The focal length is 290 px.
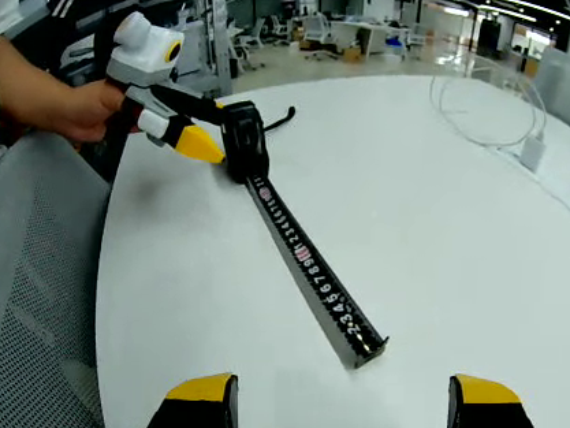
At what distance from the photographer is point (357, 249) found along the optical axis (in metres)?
0.24

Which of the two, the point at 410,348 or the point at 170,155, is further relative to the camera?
the point at 170,155

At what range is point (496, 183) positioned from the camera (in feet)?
0.99

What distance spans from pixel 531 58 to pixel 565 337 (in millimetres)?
6072

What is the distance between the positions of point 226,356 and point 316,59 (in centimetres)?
452.0

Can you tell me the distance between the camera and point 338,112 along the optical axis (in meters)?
0.48

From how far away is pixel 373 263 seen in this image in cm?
23.1

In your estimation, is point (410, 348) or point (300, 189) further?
point (300, 189)

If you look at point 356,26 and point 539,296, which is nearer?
point 539,296

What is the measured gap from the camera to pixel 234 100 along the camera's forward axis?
61.2 cm

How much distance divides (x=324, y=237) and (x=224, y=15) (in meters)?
1.02

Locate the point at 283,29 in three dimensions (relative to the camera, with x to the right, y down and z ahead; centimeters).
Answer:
(-20.4, -348.8, 470.2)

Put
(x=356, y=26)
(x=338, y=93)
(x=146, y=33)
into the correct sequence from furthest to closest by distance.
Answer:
(x=356, y=26) > (x=338, y=93) > (x=146, y=33)

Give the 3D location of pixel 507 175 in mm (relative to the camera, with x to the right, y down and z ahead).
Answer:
(308, -61, 317)

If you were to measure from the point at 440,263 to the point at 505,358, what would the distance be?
10.2cm

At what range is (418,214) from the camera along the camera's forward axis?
0.27m

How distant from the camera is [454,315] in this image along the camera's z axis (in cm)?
18.2

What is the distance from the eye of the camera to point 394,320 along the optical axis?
0.19 metres

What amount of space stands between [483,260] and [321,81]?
1.878 ft

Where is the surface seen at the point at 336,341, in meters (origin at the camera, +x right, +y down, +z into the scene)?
(0.033, 0.087, 0.182)

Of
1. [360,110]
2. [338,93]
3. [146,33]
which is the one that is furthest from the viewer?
[338,93]

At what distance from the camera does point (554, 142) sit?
0.41m

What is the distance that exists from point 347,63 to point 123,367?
4.29 m
